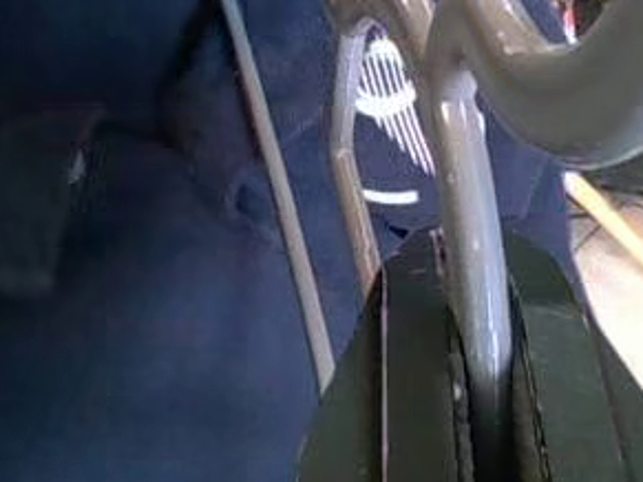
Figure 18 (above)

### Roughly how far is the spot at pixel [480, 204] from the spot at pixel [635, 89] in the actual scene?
~1.0 in.

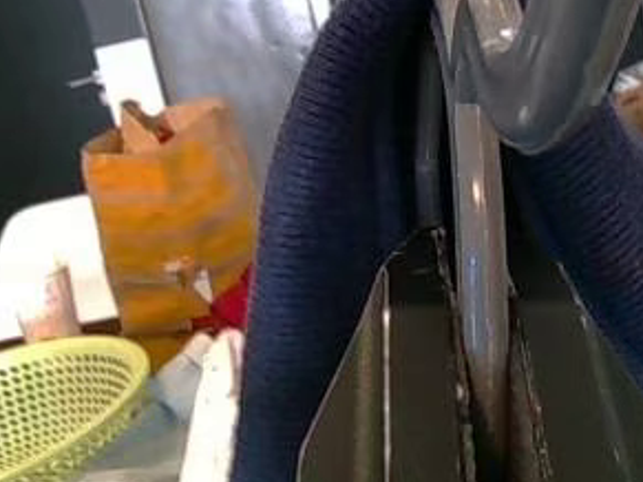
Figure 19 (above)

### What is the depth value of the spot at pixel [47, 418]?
~34.8 in.

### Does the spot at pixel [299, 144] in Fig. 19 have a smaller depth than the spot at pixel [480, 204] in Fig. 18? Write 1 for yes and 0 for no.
0

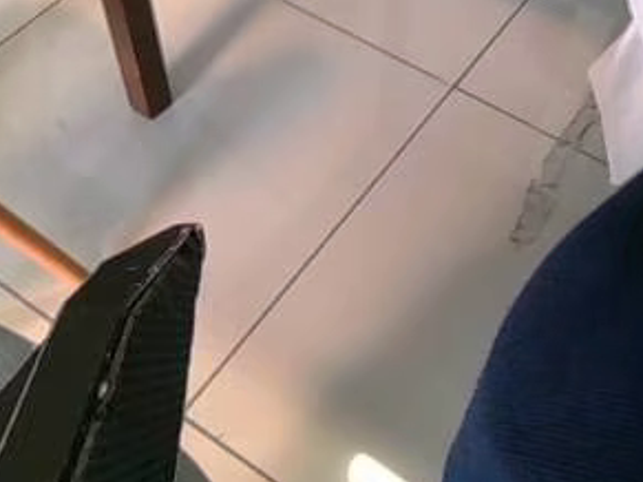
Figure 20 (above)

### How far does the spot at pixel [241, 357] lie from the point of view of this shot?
~36.6 in.

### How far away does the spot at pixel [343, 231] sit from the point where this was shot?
~40.3 in.

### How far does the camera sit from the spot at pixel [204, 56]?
~46.7 in.

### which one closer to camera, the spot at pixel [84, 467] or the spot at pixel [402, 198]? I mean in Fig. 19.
The spot at pixel [402, 198].

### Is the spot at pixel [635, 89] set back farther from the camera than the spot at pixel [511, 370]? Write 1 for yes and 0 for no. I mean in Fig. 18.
0

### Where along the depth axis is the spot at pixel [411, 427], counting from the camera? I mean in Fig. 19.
~2.8 in.

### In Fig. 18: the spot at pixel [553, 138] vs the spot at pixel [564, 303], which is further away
The spot at pixel [564, 303].

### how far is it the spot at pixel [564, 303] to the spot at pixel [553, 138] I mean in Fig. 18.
~1.0 in.

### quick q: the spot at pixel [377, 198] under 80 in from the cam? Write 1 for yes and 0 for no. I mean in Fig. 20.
1

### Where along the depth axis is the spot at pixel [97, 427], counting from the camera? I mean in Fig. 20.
~3.2 in.

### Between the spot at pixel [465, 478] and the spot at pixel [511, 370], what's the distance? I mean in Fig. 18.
~0.5 in.

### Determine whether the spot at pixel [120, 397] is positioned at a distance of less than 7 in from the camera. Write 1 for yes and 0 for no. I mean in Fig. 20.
1

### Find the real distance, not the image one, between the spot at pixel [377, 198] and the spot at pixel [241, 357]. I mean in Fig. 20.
~9.9 in.

